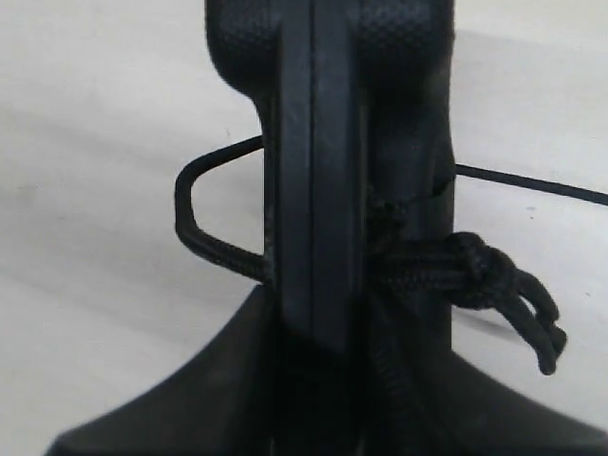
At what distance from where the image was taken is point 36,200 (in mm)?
365

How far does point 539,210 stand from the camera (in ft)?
0.956

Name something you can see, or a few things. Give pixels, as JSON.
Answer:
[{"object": "black cord", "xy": [457, 272]}]

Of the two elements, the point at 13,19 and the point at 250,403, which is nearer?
the point at 250,403

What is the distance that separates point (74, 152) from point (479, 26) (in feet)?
0.971

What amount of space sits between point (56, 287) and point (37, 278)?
1.7cm

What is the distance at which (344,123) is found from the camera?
0.100 m

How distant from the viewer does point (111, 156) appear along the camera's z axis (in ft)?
1.146

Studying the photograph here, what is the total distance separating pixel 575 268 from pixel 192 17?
0.299 m

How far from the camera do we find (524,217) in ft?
0.962

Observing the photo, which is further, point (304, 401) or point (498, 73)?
point (498, 73)

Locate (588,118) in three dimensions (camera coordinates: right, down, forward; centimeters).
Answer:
(16.9, -6.5, 28.2)

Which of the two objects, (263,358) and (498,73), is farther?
(498,73)

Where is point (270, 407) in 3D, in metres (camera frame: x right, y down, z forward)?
(-0.007, 0.039, 0.104)

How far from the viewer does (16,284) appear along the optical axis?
1.229ft

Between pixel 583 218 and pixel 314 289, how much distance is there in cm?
24.8

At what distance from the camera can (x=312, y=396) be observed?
0.347ft

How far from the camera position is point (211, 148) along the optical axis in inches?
13.10
